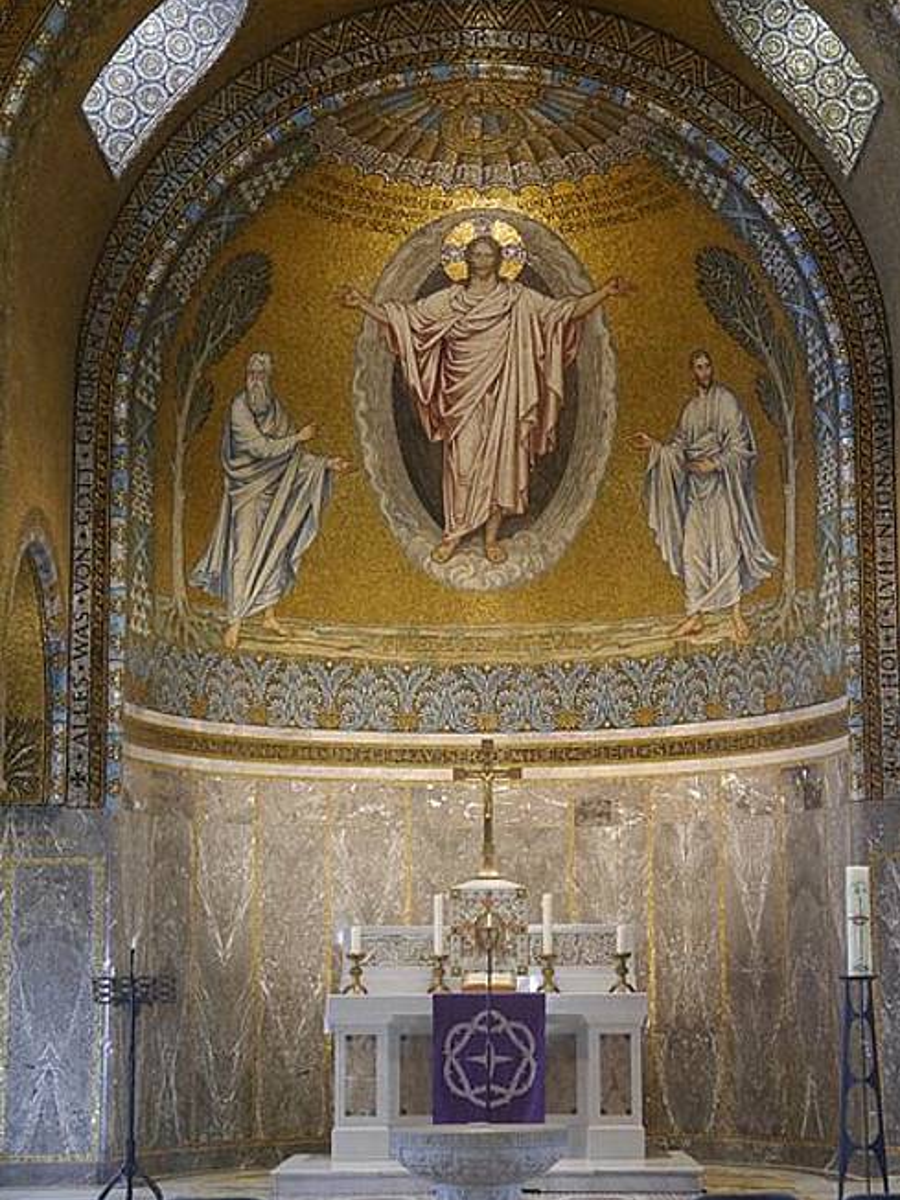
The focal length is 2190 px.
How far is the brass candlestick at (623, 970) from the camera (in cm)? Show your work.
Edge pixels: (621, 952), (622, 993)
True size ≈ 34.8 cm
Apparent size = √((622 − 621)² + (993 − 952)²) = 41 px
Distance from the camera = focal length × true size ÷ apparent size = 2190 × 34.8 ÷ 41 = 1858.8 cm
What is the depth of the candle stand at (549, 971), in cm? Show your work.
Edge pixels: (544, 954), (549, 994)
True size ≈ 34.6 cm
Apparent size = √((549 − 544)² + (994 − 954)²) = 40 px
Distance from the camera = focal length × true size ÷ apparent size = 2190 × 34.6 ÷ 40 = 1894.3 cm
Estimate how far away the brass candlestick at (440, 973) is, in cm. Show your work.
Edge pixels: (436, 952), (437, 994)
True size ≈ 35.8 cm
Apparent size = √((437 − 436)² + (994 − 952)²) = 42 px
Distance from the camera = focal length × true size ÷ apparent size = 2190 × 35.8 ÷ 42 = 1866.7 cm
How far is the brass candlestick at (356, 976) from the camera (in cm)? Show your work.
Edge pixels: (356, 952), (355, 995)
True size ≈ 35.9 cm
Apparent size = √((356 − 355)² + (995 − 952)²) = 43 px
Distance from the camera = focal length × true size ÷ apparent size = 2190 × 35.9 ÷ 43 = 1828.4 cm
